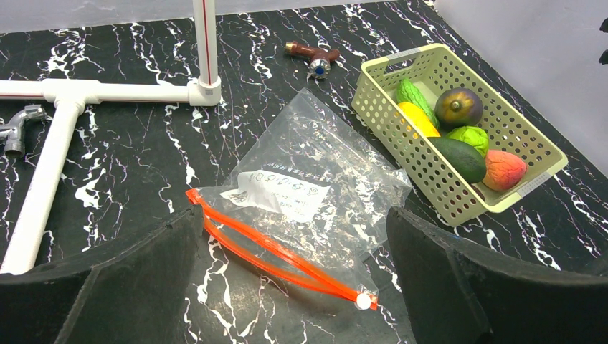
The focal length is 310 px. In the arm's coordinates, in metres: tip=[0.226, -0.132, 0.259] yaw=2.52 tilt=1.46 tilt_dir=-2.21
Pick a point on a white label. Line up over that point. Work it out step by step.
White label: pixel (284, 195)
Spot straight below the gripper: (254, 307)
Error right in the picture: about 0.017 m
Error up in the picture: about 0.098 m
Picture right, in the arm's axes = (cos(yaw), sin(yaw)) = (cos(2.52), sin(2.52)) = (-0.813, 0.582)
Picture up, in the arm's axes = (-sin(yaw), cos(yaw)) = (-0.582, -0.813)
Move = error right * picture right + error up * picture up = 0.017 * (-0.813, 0.582) + 0.098 * (-0.582, -0.813) = (-0.071, -0.070) m
New position = tip + move = (0.226, -0.132) + (-0.071, -0.070) = (0.155, -0.202) m
Distance to move = sqrt((-0.071)^2 + (-0.070)^2) = 0.100 m
Already lined up (within 0.02 m)? 0.100 >= 0.02, so no
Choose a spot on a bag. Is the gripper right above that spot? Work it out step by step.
Bag: pixel (311, 190)
Spot straight below the gripper: (254, 307)
Error right in the picture: about 0.046 m
Error up in the picture: about 0.106 m
Picture right, in the arm's axes = (cos(yaw), sin(yaw)) = (cos(2.52), sin(2.52)) = (-0.813, 0.582)
Picture up, in the arm's axes = (-sin(yaw), cos(yaw)) = (-0.582, -0.813)
Move = error right * picture right + error up * picture up = 0.046 * (-0.813, 0.582) + 0.106 * (-0.582, -0.813) = (-0.099, -0.059) m
New position = tip + move = (0.226, -0.132) + (-0.099, -0.059) = (0.127, -0.191) m
Distance to move = sqrt((-0.099)^2 + (-0.059)^2) = 0.115 m
Lined up (within 0.02 m)? 0.115 >= 0.02, so no
